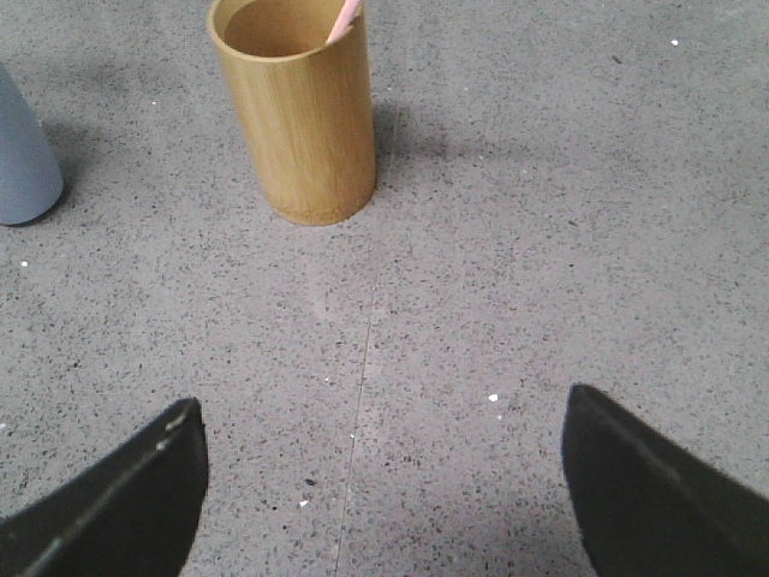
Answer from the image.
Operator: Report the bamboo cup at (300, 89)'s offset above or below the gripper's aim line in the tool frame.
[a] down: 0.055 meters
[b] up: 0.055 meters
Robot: [b]
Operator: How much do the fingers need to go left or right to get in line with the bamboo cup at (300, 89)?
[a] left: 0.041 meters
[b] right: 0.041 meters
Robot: [a]
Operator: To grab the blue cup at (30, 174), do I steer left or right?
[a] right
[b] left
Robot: [b]
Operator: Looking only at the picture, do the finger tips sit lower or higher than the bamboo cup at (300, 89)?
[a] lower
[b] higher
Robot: [a]
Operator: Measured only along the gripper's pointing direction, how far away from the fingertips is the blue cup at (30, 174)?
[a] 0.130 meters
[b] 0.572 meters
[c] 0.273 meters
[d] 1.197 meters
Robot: [c]
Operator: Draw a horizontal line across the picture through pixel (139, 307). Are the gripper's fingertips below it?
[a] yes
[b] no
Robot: [a]
